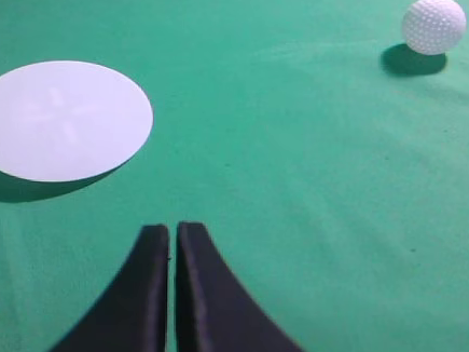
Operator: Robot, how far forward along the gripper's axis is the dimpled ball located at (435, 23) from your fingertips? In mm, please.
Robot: Approx. 252 mm.
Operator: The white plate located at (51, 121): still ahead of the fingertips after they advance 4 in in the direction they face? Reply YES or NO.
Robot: YES
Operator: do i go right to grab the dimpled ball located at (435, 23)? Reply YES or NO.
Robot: YES
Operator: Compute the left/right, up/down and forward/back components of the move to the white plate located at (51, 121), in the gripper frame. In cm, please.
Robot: Go 7.7 cm to the left, 4.9 cm down and 21.9 cm forward.
